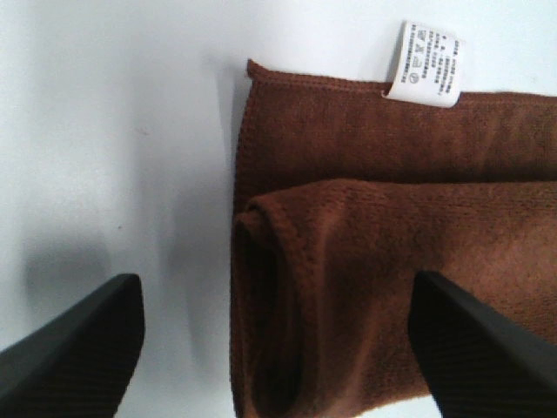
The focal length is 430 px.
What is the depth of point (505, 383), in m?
0.078
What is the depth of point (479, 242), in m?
0.135
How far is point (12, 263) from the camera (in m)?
0.129
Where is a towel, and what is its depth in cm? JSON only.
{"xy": [364, 191], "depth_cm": 12.4}
